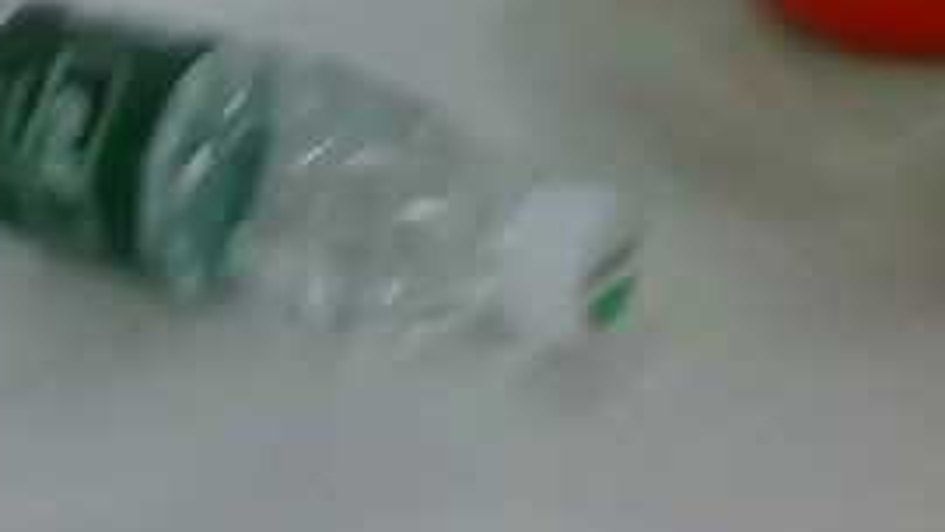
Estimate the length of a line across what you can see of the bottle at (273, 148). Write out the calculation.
Actual size: about 5.9 cm
Edges: (241, 306), (293, 53)
Apparent size = sqrt((293 - 241)^2 + (306 - 53)^2) = 258 px
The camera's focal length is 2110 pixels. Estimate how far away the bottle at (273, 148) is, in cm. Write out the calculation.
Depth = focal length * actual size / apparent size = 2110 * 5.9 / 258 = 48.3 cm
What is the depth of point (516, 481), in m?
0.421
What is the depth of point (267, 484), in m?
0.434
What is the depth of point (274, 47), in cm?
56.0
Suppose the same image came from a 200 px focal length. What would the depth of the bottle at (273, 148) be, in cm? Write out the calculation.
Depth = focal length * actual size / apparent size = 200 * 5.9 / 258 = 4.6 cm
